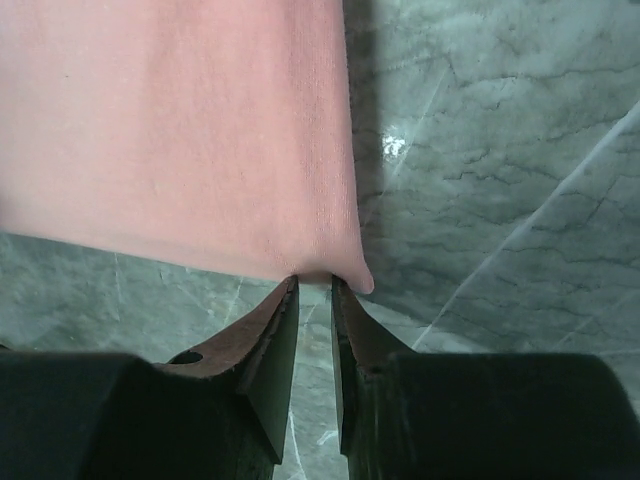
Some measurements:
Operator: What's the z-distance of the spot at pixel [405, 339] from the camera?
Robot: 15.3 centimeters
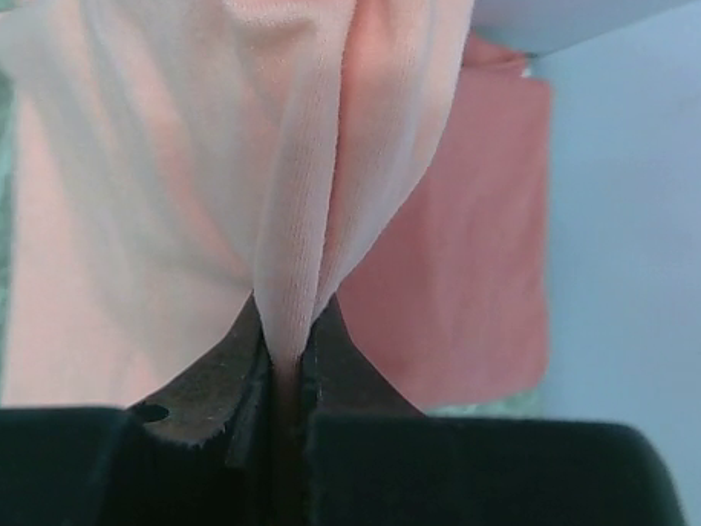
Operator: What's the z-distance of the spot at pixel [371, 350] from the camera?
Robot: 31.6 centimeters
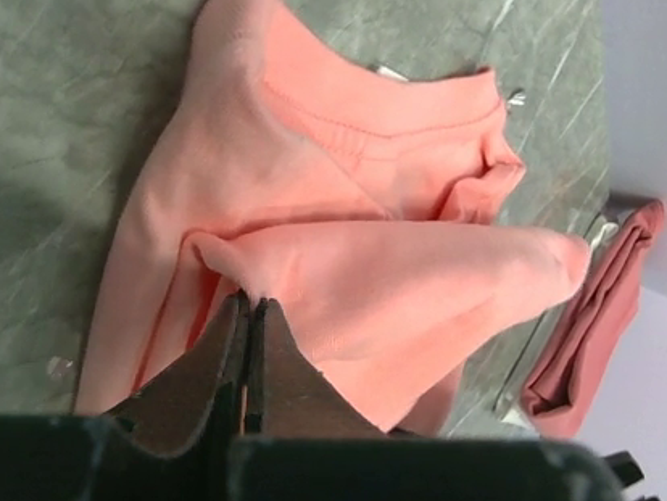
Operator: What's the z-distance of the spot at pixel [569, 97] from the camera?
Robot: 39.6 centimeters
